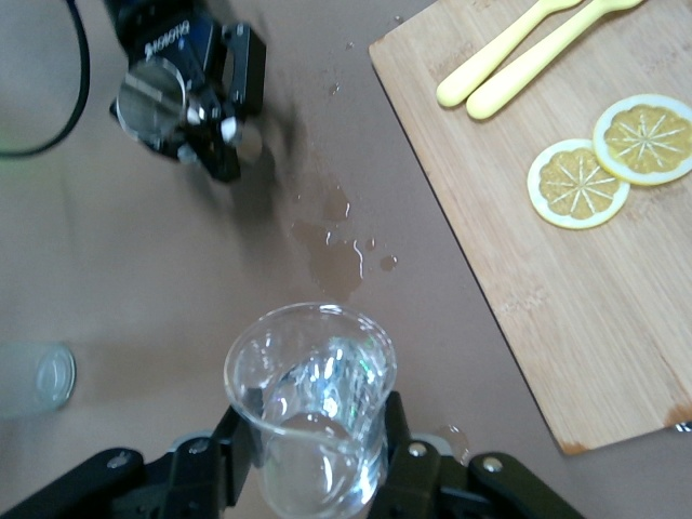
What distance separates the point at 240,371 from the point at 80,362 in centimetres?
37.4

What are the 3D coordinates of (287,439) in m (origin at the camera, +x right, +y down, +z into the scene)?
(-0.020, 0.059, 0.138)

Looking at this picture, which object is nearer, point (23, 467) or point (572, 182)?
point (572, 182)

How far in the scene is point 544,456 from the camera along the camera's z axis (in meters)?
0.263

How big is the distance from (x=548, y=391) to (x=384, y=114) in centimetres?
24.0

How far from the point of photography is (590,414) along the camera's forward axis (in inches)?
9.58

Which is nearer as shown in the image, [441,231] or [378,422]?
[378,422]

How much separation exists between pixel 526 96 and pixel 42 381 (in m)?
0.499

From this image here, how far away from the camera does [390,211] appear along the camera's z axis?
1.080 ft

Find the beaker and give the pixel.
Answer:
(310, 399)

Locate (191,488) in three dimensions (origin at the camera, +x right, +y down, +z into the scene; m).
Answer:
(-0.036, 0.052, 0.094)

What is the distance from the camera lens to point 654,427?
0.758 ft

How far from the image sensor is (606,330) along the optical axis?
0.247 metres

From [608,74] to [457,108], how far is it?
0.314 feet

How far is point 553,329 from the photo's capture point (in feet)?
0.846

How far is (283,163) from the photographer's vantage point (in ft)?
1.232

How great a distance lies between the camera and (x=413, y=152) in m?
0.330

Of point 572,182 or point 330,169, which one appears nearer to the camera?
point 572,182
